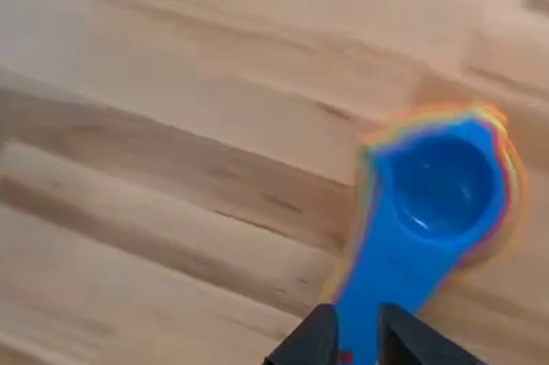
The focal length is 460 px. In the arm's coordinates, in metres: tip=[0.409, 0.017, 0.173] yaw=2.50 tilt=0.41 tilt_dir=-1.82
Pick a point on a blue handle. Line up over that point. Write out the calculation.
Blue handle: at (354, 306)
Where the gripper would land: (377, 288)
Error right in the image ~ -0.011 m
Error up in the image ~ -0.009 m
Image right, in the arm's axes = (cos(yaw), sin(yaw)) = (cos(2.50), sin(2.50)) = (-0.801, 0.598)
Image up, in the arm's axes = (-sin(yaw), cos(yaw)) = (-0.598, -0.801)
Move = error right * image right + error up * image up = -0.011 * (-0.801, 0.598) + (-0.009) * (-0.598, -0.801) = (0.014, 0.001) m
Target = tip + move = (0.409, 0.017) + (0.014, 0.001) = (0.423, 0.018) m
Length of the move = sqrt(0.014**2 + 0.001**2) = 0.014 m
Lined up to begin with (within 0.02 m)? 0.014 < 0.02, so yes
